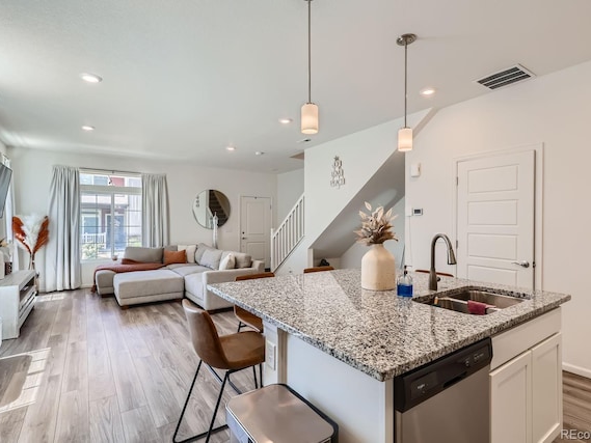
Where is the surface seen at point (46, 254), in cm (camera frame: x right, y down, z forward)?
(-458, 61, 588)

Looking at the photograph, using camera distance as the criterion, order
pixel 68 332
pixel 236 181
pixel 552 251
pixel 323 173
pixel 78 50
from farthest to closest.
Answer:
pixel 236 181 > pixel 323 173 > pixel 68 332 > pixel 552 251 > pixel 78 50

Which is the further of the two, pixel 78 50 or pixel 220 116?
pixel 220 116

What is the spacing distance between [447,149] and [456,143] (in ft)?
0.39

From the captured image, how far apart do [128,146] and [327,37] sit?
4.56 m

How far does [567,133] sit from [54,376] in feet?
16.1

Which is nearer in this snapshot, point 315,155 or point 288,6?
point 288,6

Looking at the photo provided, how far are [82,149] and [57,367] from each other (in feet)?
14.2

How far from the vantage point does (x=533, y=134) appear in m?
3.01

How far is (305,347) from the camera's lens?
141cm

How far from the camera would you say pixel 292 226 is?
20.9 feet

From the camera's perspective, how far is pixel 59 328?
396cm

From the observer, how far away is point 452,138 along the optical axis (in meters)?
3.63

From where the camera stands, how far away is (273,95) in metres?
3.36

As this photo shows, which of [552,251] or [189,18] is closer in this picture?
[189,18]

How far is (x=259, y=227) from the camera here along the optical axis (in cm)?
846

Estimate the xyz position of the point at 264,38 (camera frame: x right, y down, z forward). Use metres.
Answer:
(-0.23, -1.32, 2.32)

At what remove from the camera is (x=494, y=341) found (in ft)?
4.40

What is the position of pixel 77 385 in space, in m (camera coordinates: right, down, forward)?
(-1.76, 1.32, 2.59)

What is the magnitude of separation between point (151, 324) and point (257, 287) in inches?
110

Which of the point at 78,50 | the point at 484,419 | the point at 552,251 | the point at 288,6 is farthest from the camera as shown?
the point at 552,251

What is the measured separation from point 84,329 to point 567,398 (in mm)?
4841

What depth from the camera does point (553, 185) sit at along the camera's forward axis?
2.90 metres
